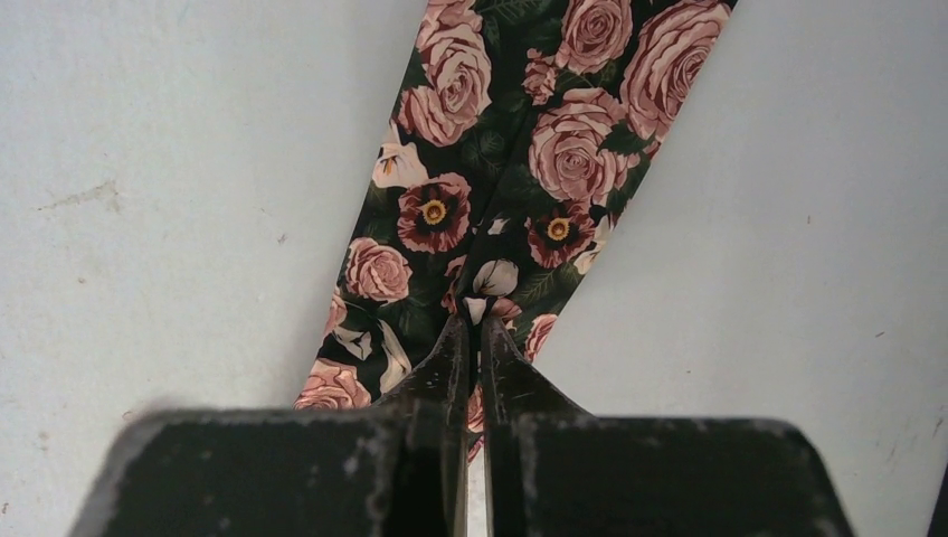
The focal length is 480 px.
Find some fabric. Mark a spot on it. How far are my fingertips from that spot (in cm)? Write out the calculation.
Where the fingertips would meet: at (475, 327), depth ≈ 14.9 cm
Fabric: at (548, 81), depth ≈ 12.5 cm
Forward = object depth - fingertip depth = 12.5 - 14.9 = -2.4 cm
Right of the fingertips ≈ 1.9 cm
Down from the fingertips ≈ -6.7 cm
Total distance = sqrt(forward^2 + right^2 + down^2) = sqrt((-2.4)^2 + 1.9^2 + (-6.7)^2) = 7.4 cm
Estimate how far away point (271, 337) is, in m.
0.149
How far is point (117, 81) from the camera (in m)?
0.123
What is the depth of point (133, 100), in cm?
12.5
